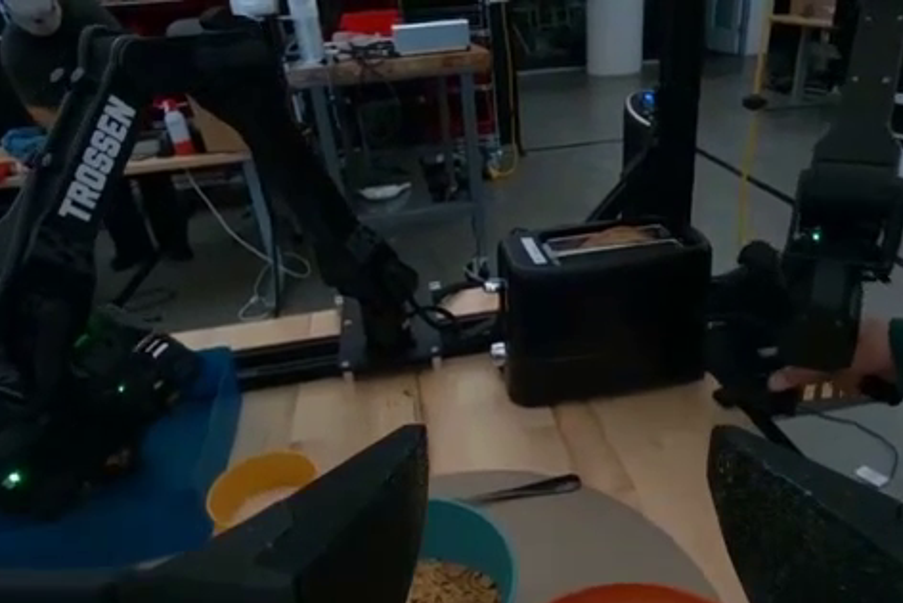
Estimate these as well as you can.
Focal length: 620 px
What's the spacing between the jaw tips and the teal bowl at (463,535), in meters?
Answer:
0.380
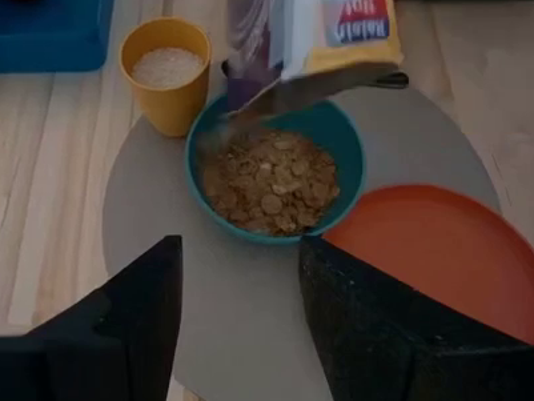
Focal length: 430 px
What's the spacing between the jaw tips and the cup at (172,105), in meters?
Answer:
0.285
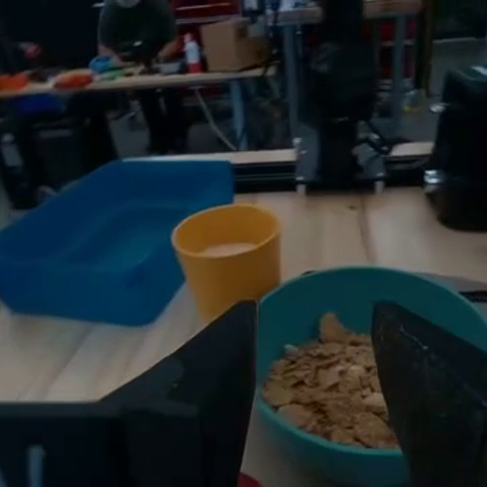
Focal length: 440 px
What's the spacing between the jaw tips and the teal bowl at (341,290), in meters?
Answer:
0.213
